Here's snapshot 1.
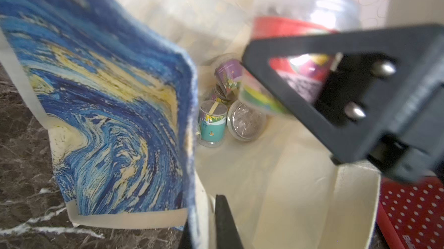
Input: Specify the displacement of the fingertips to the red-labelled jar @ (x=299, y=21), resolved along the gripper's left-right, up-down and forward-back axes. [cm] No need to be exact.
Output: 5 centimeters to the right, 9 centimeters up, 4 centimeters forward.
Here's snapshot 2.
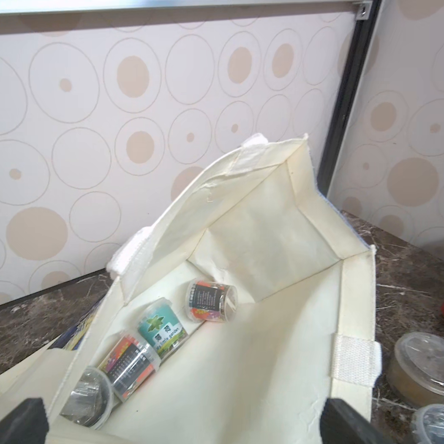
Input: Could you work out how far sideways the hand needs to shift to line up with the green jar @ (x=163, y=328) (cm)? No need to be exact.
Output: 3 centimeters to the left.
